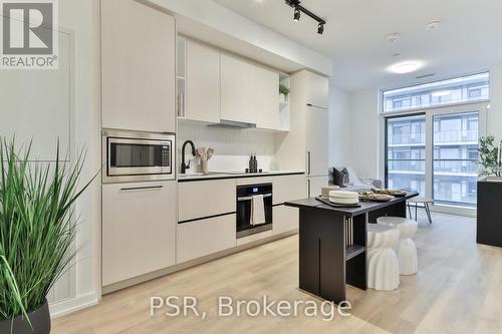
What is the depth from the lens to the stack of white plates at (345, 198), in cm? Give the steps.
Edge pixels: (328, 196), (359, 197)
Actual span across the line of sight: about 23.6 cm
Span in pixels = sqrt((359 - 328)^2 + (197 - 196)^2) = 31 px
Focal length: about 270 px
Distance = focal length * actual span / span in pixels = 270 * 23.6 / 31 = 205.5 cm
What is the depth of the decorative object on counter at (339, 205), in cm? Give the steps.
Edge pixels: (315, 198), (359, 207)
Actual span across the line of sight: about 34.8 cm
Span in pixels = sqrt((359 - 315)^2 + (207 - 198)^2) = 45 px
Distance = focal length * actual span / span in pixels = 270 * 34.8 / 45 = 208.8 cm
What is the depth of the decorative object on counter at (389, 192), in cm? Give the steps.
Edge pixels: (372, 191), (407, 193)
Actual span across the line of sight: about 34.5 cm
Span in pixels = sqrt((407 - 372)^2 + (193 - 191)^2) = 35 px
Distance = focal length * actual span / span in pixels = 270 * 34.5 / 35 = 266.1 cm
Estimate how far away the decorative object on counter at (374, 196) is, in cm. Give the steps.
Edge pixels: (359, 194), (394, 197)
Actual span across the line of sight: about 30.6 cm
Span in pixels = sqrt((394 - 359)^2 + (197 - 194)^2) = 35 px
Distance = focal length * actual span / span in pixels = 270 * 30.6 / 35 = 236.1 cm
